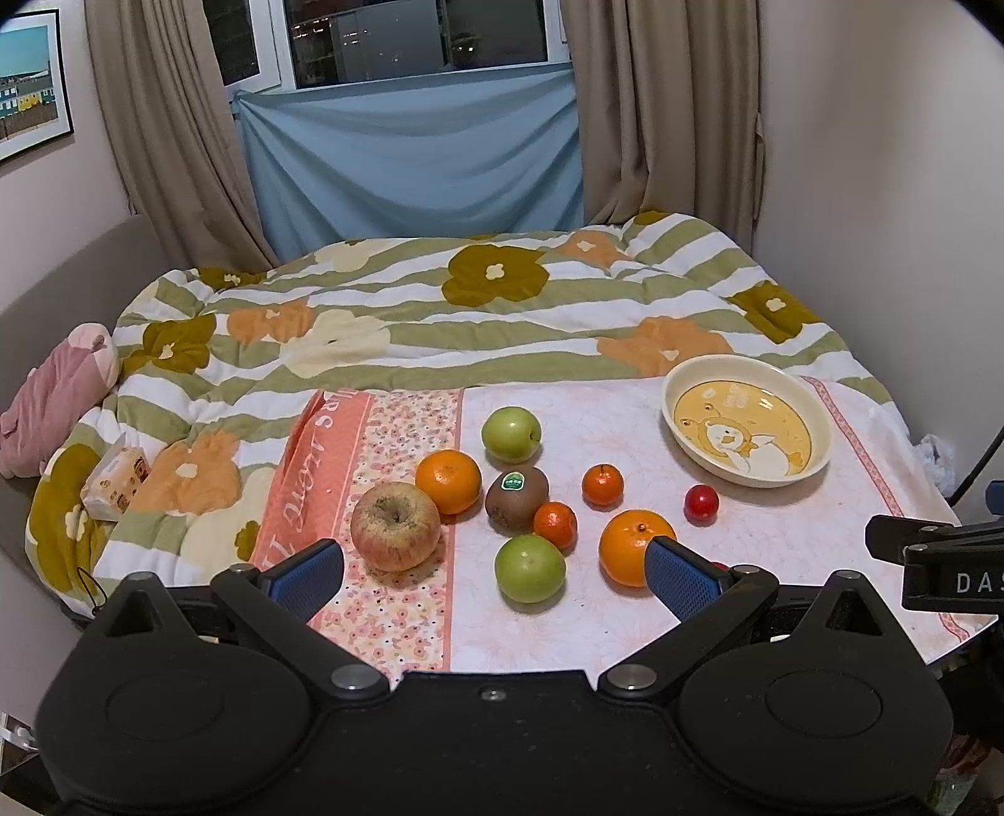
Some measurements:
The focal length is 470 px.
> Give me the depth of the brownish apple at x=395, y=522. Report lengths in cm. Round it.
The camera is 35 centimeters from the brownish apple at x=395, y=522.
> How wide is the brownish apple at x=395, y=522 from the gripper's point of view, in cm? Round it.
My estimate is 7 centimeters.
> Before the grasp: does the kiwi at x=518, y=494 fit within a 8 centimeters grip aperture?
yes
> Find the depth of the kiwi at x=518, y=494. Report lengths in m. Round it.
0.39 meters from the camera.
